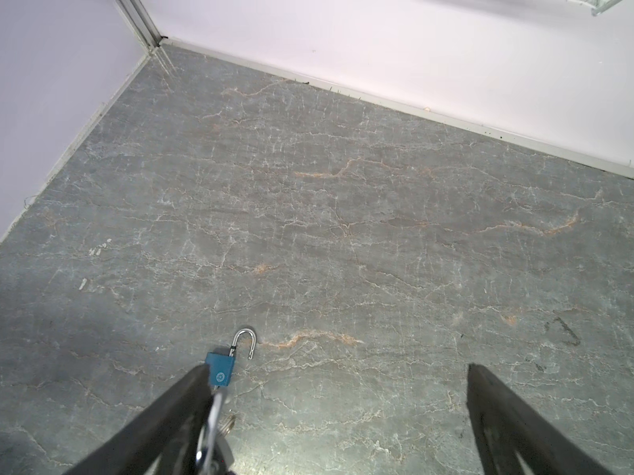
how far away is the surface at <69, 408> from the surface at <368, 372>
Approximately 401 millimetres
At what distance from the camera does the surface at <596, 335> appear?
Approximately 357 millimetres
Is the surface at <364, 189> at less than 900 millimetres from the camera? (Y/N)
Y
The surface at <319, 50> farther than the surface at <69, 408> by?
Approximately 122 millimetres
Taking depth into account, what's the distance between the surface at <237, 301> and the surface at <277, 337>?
Approximately 79 millimetres
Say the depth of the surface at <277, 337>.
Approximately 395 millimetres
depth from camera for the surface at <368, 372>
Approximately 370 millimetres
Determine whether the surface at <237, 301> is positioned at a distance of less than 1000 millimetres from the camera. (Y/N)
Y
